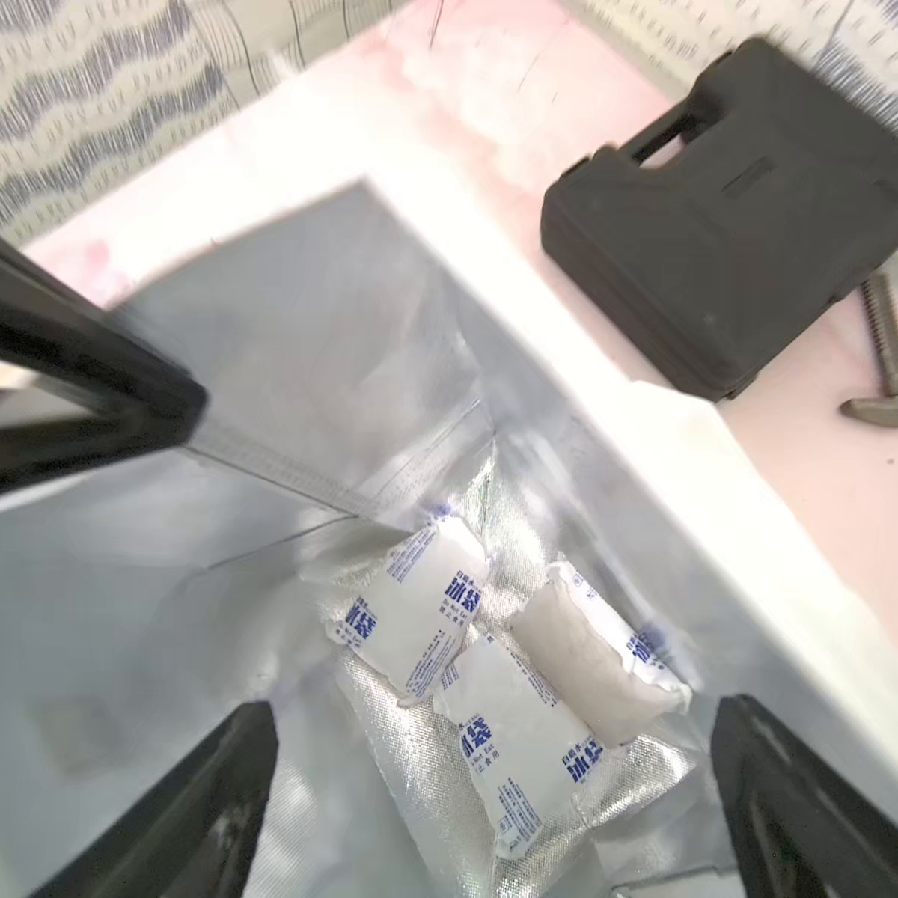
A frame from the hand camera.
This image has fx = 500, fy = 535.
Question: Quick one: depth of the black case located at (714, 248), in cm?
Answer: around 34.0 centimetres

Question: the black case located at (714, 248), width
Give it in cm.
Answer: around 22.9 centimetres

